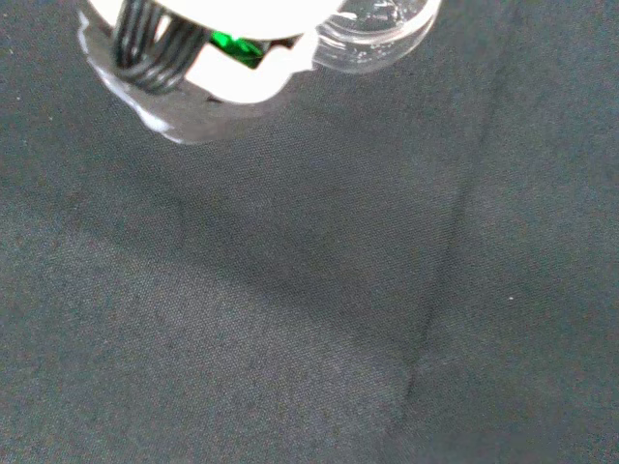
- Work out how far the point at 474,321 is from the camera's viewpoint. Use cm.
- Close to 20.1 centimetres.
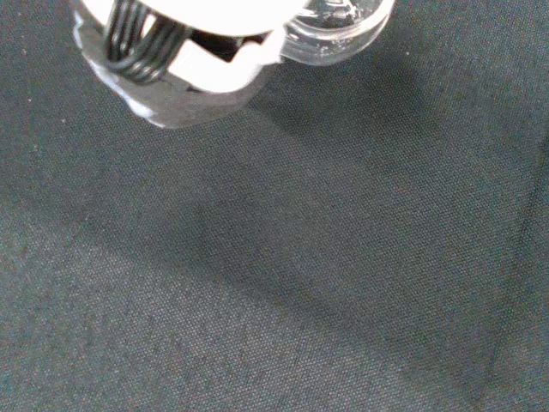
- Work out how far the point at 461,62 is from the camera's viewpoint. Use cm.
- Close to 16.8 centimetres.
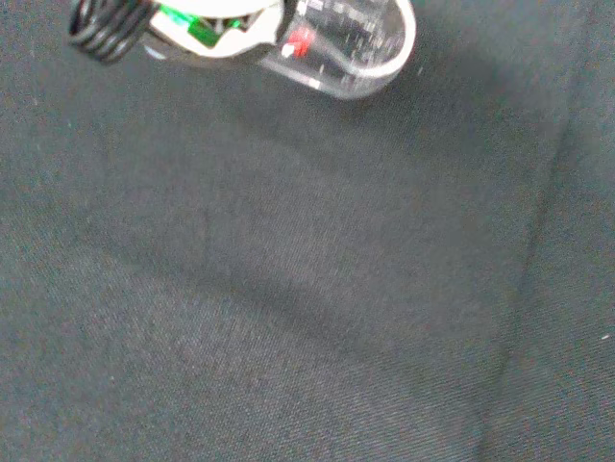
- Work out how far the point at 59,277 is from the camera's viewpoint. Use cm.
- Close to 15.8 centimetres.
